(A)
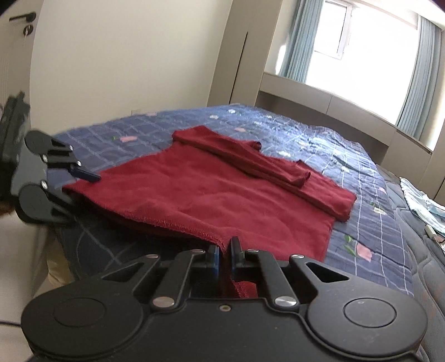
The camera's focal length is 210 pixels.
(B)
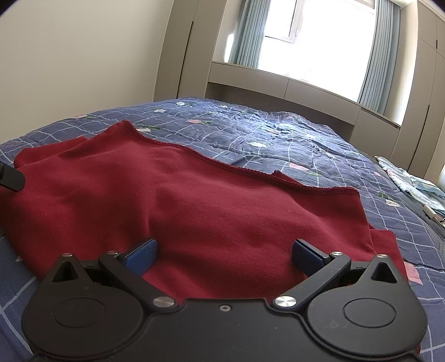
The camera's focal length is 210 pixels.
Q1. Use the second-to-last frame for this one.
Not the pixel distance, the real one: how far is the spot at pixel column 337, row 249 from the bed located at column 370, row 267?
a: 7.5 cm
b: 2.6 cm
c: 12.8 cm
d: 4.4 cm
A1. a

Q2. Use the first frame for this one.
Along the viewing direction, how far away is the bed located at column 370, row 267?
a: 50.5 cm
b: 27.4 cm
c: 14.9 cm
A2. b

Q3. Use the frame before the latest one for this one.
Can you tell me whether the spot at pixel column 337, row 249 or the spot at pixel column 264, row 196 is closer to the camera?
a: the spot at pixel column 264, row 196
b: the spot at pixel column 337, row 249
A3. b

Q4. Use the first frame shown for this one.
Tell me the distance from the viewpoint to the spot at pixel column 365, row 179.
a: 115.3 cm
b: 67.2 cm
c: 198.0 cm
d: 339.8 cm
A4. b

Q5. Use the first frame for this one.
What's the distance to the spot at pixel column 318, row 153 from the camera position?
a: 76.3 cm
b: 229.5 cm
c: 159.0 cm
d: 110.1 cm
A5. a

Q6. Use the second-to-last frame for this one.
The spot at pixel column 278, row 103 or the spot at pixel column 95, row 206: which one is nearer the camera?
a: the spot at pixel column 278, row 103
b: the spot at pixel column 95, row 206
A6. b

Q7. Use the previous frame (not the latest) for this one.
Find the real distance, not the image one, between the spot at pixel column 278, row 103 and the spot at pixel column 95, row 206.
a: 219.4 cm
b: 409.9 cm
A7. a

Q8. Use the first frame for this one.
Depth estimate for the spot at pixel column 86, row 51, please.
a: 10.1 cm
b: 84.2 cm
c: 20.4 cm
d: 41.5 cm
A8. b

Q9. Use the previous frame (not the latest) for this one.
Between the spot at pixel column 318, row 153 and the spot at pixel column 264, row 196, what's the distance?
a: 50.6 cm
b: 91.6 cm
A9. a

